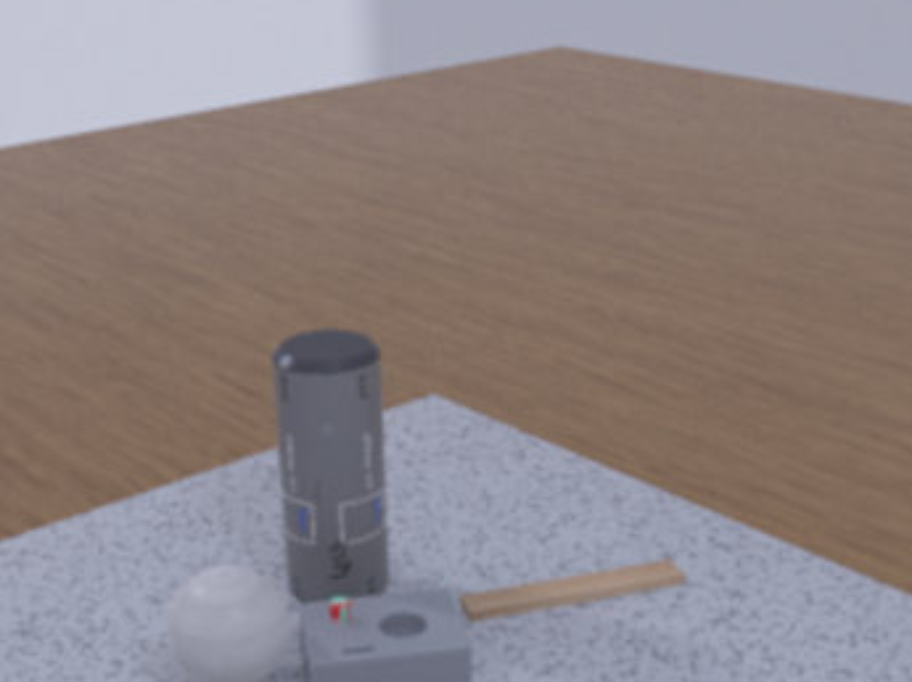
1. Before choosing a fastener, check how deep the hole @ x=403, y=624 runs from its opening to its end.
0.009 m.
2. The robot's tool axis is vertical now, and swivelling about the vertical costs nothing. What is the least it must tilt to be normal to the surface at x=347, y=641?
1°.
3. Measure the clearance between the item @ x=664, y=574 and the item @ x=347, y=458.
0.039 m.
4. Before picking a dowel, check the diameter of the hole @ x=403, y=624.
0.024 m.
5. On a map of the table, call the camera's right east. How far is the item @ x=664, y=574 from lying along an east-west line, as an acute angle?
17°.
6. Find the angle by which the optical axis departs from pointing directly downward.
70°.
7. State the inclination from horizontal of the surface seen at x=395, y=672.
90°.
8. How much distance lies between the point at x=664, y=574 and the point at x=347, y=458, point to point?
0.178 m.
